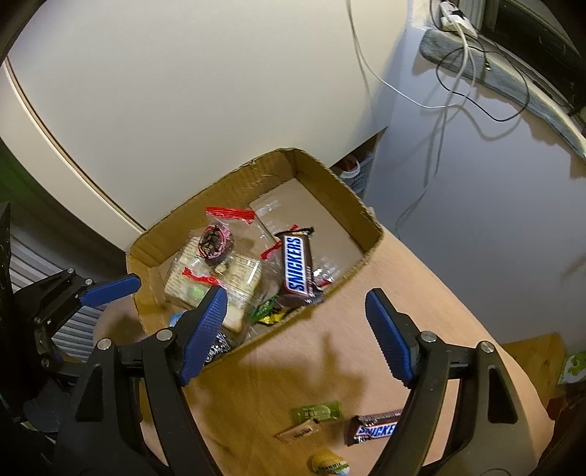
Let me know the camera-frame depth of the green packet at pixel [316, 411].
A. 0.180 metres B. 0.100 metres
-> A.
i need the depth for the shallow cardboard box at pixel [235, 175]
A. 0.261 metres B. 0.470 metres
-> A.
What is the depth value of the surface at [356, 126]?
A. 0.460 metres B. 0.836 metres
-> A.
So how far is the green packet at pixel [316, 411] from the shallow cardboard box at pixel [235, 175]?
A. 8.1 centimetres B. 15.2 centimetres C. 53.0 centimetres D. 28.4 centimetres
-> D.
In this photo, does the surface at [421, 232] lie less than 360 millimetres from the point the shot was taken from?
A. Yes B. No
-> B.
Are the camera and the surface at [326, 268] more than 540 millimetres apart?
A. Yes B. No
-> B.
